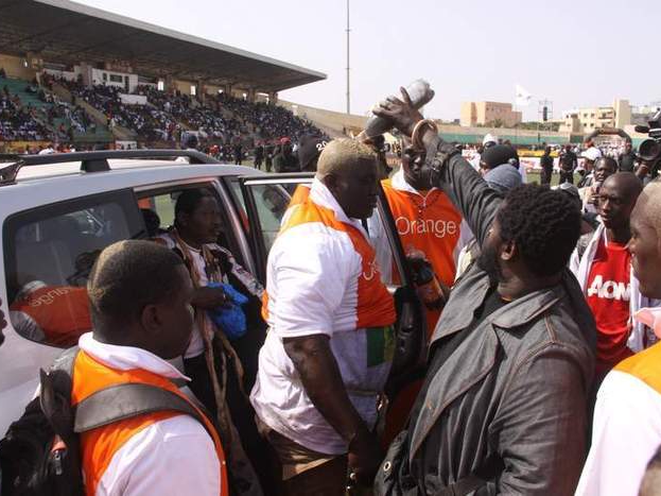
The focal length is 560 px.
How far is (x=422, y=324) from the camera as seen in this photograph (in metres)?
2.36

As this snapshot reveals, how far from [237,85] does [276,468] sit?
59491 millimetres

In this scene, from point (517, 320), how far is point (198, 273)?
73.5 inches

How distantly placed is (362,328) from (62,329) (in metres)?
1.20

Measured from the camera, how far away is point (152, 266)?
57.6 inches

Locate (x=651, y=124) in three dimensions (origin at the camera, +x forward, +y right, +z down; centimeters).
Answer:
(456, 261, -100)

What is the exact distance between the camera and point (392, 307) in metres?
2.25

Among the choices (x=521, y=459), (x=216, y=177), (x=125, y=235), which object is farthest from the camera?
(x=216, y=177)

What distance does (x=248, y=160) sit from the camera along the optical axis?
37.1 meters

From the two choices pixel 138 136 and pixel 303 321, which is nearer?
pixel 303 321

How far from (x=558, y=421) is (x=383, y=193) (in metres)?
1.42

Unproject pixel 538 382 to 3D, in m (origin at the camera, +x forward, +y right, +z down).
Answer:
(1.46, 0.54, 0.35)

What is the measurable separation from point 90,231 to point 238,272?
955 mm

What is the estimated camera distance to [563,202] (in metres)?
1.66

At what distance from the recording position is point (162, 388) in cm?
134

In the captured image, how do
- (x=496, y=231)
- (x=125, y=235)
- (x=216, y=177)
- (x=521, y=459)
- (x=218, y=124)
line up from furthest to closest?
(x=218, y=124)
(x=216, y=177)
(x=125, y=235)
(x=496, y=231)
(x=521, y=459)

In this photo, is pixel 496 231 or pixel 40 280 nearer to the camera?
pixel 496 231

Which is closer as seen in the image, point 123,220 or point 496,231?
point 496,231

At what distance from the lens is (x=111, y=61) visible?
4310 centimetres

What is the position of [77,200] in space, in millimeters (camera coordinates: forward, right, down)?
(2401, -1097, -207)

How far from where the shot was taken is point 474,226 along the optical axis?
2363mm

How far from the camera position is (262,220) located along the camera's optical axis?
5534mm

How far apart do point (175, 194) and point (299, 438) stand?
6.79 ft
